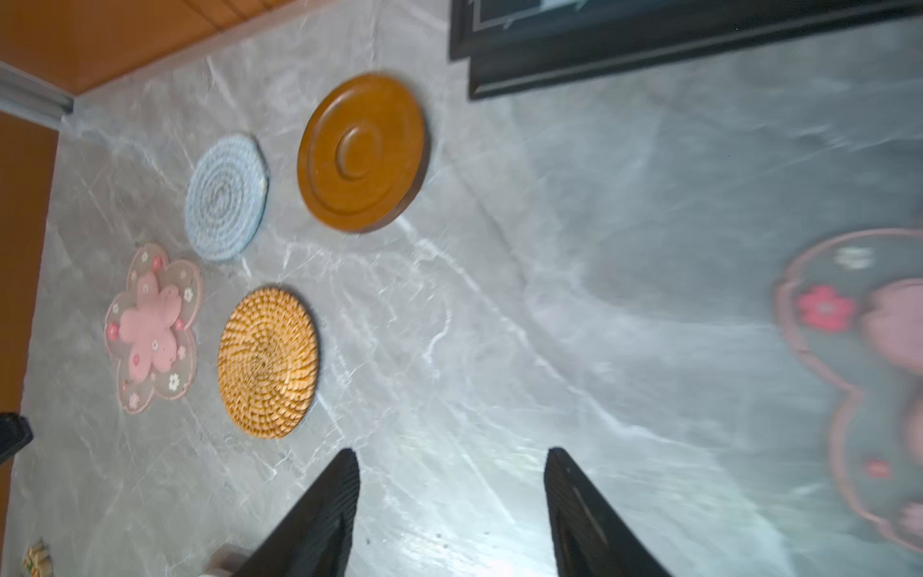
**After spinning the image a half circle, would the rattan coaster @ (267, 351) lie left or right of centre?**
Right.

**Which side of the image is free of the rattan coaster @ (267, 351), right or left?**
Right.

